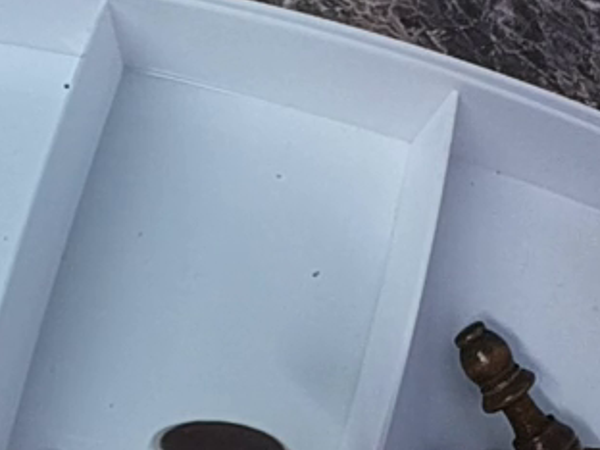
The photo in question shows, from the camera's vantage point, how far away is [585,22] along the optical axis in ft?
0.645

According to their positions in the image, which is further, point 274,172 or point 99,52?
point 274,172

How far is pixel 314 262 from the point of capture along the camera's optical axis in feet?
0.530

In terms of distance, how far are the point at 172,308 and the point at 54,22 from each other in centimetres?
7.6

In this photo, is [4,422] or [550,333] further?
[550,333]

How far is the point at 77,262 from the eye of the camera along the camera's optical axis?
15.3 cm

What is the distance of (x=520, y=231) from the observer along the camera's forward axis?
17.1 cm

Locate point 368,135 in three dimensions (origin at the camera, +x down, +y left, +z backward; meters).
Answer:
(-0.023, -0.018, -0.171)

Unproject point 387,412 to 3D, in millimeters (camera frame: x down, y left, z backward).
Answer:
(36, -18, -125)

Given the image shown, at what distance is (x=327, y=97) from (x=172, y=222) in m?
0.049

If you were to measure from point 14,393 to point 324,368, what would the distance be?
74 millimetres

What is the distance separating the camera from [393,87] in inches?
5.84

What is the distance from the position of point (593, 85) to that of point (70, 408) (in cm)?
17.7

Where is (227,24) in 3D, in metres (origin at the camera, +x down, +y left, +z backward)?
(-0.044, 0.015, -0.138)

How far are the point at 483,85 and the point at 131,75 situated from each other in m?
0.088

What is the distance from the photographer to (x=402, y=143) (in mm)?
171

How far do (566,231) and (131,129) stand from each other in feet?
0.390

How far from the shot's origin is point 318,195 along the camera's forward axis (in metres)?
0.166

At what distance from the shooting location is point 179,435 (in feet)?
0.257

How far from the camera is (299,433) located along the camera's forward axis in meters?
0.151
